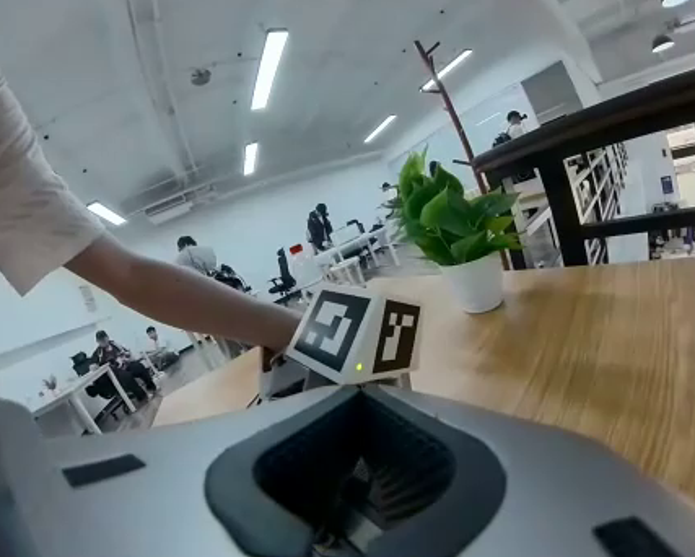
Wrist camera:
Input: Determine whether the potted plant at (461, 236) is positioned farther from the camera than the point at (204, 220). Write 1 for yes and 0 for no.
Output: 0
